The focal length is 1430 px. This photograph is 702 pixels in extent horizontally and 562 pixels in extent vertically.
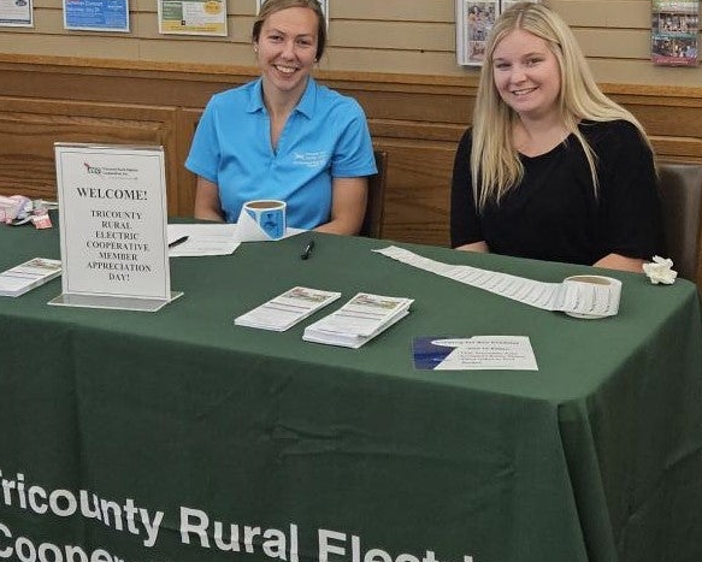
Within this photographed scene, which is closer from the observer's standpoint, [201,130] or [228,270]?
[228,270]

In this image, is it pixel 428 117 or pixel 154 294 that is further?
pixel 428 117

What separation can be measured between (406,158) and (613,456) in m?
2.05

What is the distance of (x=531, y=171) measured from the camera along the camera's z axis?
3.37 m

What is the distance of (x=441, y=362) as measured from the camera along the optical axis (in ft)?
7.48

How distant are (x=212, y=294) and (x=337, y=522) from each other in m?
0.56

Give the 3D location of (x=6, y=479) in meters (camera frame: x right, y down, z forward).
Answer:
(-0.64, 0.37, 2.63)

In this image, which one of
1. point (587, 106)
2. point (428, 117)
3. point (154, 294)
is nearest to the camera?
point (154, 294)

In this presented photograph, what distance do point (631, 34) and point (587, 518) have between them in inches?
80.4

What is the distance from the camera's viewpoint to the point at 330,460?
2306 millimetres

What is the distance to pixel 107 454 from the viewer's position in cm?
251

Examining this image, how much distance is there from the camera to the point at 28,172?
4686mm

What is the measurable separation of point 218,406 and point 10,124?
101 inches

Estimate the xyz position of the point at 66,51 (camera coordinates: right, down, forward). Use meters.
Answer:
(-0.90, -0.73, 4.54)

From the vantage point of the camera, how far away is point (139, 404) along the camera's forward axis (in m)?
2.46

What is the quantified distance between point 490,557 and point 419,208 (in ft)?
6.89

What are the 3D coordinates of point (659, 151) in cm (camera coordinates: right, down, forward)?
(82, -35, 390)

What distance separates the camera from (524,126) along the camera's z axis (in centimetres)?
342

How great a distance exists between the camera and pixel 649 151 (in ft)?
10.8

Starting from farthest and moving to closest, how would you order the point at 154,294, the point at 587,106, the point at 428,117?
the point at 428,117 → the point at 587,106 → the point at 154,294

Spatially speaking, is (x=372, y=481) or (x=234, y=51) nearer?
(x=372, y=481)

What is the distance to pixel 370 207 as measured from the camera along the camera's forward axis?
365 cm

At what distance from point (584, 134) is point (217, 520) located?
139cm
